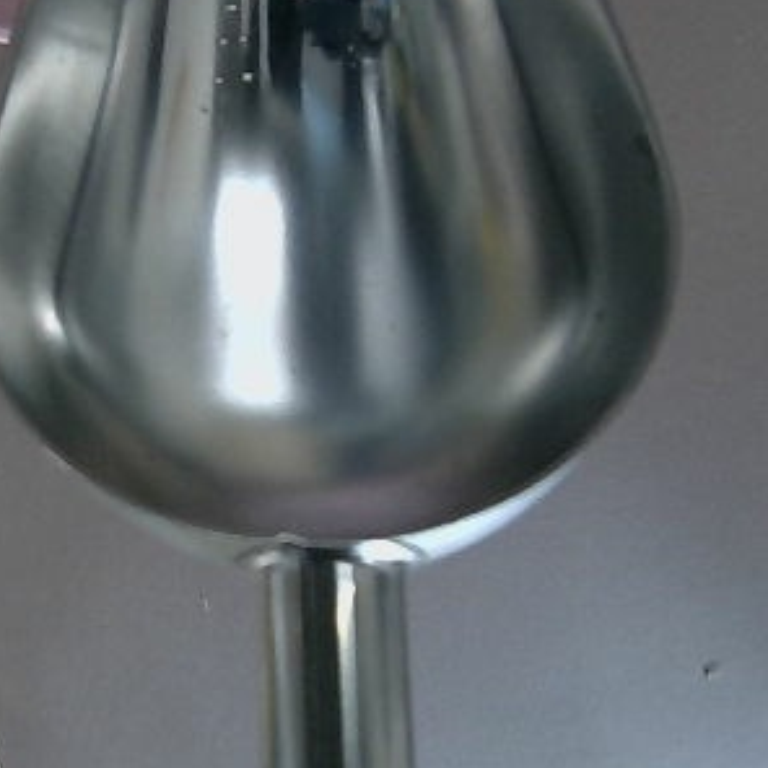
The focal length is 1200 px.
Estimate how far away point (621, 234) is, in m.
0.13
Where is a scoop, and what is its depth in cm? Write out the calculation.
Pixel: (323, 221)
Edges: (26, 418), (644, 360)
Span in the image = √((644 - 26)² + (418 - 360)²) = 621 px
Actual span ≈ 6.7 cm
Distance = focal length · actual span / span in the image = 1200 · 6.7 / 621 = 12.9 cm
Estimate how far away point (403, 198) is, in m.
0.12
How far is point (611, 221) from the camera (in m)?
0.13
